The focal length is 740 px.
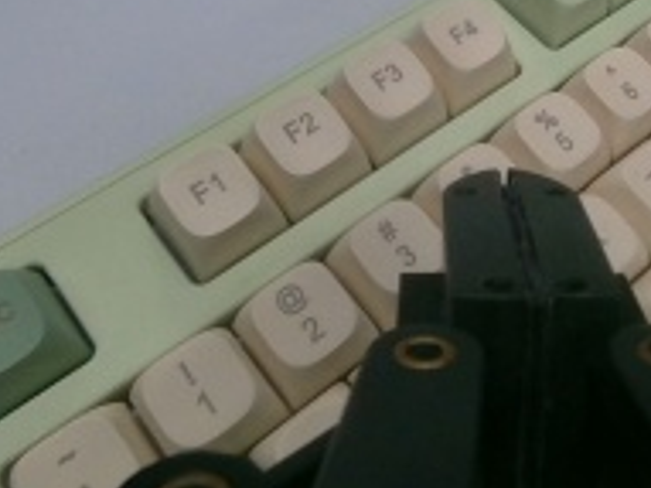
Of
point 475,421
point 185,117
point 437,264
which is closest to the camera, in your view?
point 475,421

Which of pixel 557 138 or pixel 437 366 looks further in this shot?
pixel 557 138

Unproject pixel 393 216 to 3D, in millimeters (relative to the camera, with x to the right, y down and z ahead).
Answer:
(12, -5, 125)

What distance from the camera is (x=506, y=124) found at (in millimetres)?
134

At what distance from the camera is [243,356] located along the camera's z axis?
118 mm

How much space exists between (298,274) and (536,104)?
55 millimetres

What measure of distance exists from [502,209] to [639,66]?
0.236 feet

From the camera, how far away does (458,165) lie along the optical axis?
12.9cm

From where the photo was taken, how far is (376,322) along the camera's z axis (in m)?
0.12

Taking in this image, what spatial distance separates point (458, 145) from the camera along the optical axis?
0.14 metres

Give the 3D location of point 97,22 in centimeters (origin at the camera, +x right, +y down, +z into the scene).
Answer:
(-5.9, -5.8, 20.0)

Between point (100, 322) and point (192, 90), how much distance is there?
0.258 ft

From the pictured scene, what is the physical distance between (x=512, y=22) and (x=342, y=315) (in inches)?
3.06

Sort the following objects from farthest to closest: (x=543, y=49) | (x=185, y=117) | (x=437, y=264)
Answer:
(x=185, y=117), (x=543, y=49), (x=437, y=264)

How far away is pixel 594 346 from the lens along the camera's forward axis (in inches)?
2.84

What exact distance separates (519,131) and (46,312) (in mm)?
84

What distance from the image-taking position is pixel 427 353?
7.1cm

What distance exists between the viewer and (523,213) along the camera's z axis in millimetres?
85

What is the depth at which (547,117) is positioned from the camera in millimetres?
133

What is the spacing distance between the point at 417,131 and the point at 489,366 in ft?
0.23

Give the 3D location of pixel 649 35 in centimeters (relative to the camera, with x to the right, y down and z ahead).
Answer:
(6.6, -4.2, 14.0)

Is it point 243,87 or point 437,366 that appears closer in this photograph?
point 437,366

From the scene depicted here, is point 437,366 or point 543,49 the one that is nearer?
point 437,366
